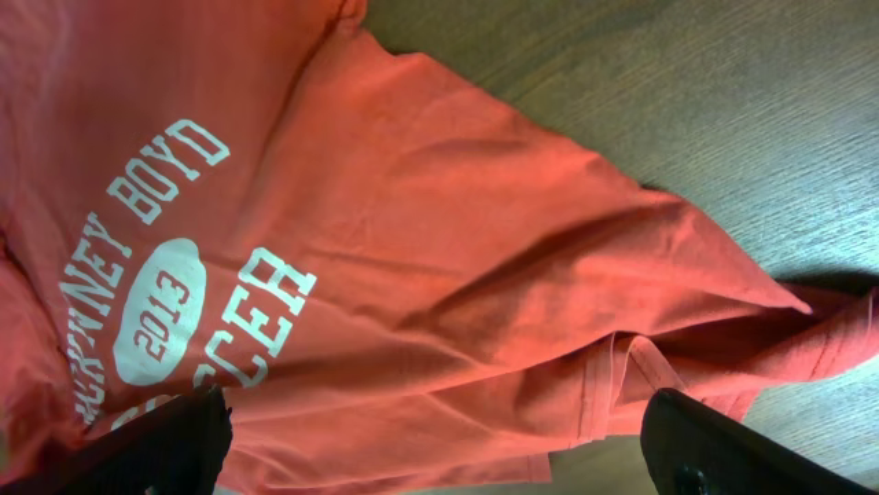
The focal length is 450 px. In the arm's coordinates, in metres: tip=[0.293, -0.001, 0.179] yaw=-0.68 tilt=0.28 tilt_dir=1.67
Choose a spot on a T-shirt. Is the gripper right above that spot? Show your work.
T-shirt: at (306, 233)
Spot straight below the gripper: (498, 235)
Offset right in the picture ≈ -0.127 m
Offset up in the picture ≈ -0.005 m
Picture right, in the arm's axes = (cos(yaw), sin(yaw)) = (cos(-0.68), sin(-0.68)) = (0.778, -0.629)
Picture up, in the arm's axes = (-sin(yaw), cos(yaw)) = (0.629, 0.778)
Move = offset right × picture right + offset up × picture up = -0.127 × (0.778, -0.629) + (-0.005) × (0.629, 0.778) = (-0.102, 0.076) m
New position = tip + move = (0.293, -0.001) + (-0.102, 0.076) = (0.191, 0.075) m
Distance to move = √((-0.102)² + 0.076²) = 0.127 m
Lined up (within 0.02 m)? 0.127 ≥ 0.02, so no
